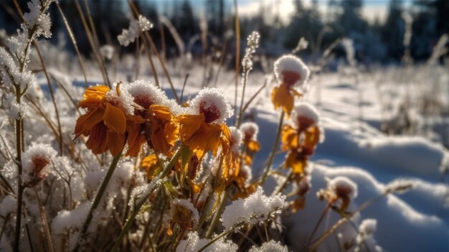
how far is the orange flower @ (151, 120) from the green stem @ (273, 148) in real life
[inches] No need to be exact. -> 7 in
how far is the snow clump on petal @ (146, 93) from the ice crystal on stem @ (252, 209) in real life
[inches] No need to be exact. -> 4 in
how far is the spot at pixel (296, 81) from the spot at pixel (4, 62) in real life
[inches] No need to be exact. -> 9 in
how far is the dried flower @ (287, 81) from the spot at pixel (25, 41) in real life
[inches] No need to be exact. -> 9 in
